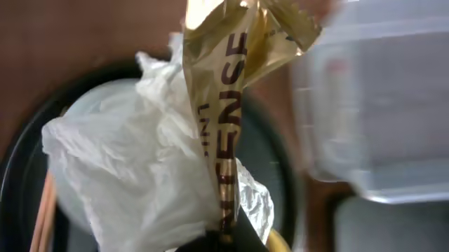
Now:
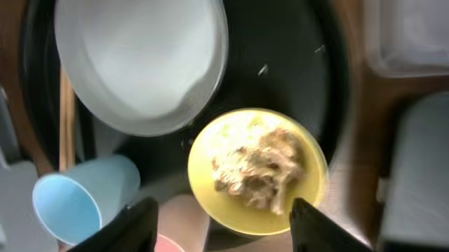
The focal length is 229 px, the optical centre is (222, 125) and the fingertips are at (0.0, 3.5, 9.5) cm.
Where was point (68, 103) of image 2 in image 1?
[47, 214]
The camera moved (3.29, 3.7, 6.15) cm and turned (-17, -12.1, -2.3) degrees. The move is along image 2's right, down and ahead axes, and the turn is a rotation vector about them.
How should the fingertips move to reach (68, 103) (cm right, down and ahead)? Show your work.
In image 1: (47, 214)
Lens distortion: small
With the camera's turn undone = (47, 214) rotated by (17, 12.1, 2.3) degrees = (120, 131)
Shift in x = 120 - 68 = 52 px
Pixels from centre = 120 - 222 = -102 px
Depth = (focal length · move right - pixels from centre · move ahead) / shift = (229 · 3.29 - (-102) · 6.15) / 52 = (753.41 - (-627.3)) / 52 = 1380.71 / 52 = 26.6 cm
Right of the camera ≈ -18.2 cm
Down from the camera ≈ -2.5 cm
From the fingertips = (right, down, depth) - fingertips = (-18.2, -2.5, 26.6) - (0.0, 3.5, 9.5) = (-18.2, -6.0, 17.1) cm
Between the fingers? no
